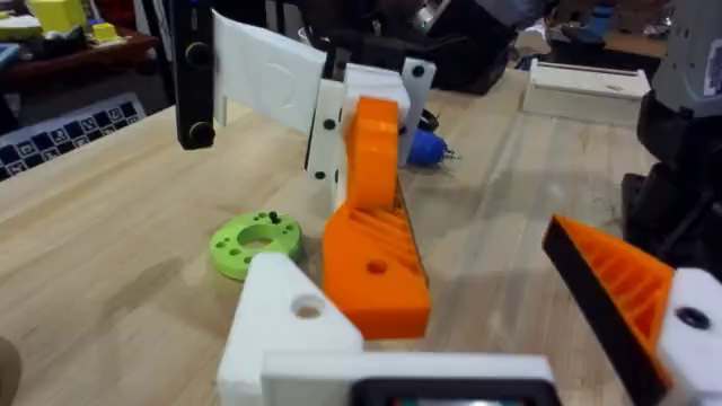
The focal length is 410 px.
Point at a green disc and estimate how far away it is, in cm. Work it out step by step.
Position in the image: (264, 231)
Edges: (211, 258), (299, 227)
Apparent size = sqrt((299 - 211)^2 + (258 - 227)^2) = 93 px
True size ≈ 8.9 cm
Depth = focal length * true size / apparent size = 410 * 8.9 / 93 = 39.2 cm
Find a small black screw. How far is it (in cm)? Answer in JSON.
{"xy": [690, 315], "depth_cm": 13.8}
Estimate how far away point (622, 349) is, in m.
0.15
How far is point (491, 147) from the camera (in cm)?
60.8
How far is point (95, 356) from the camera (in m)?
0.32
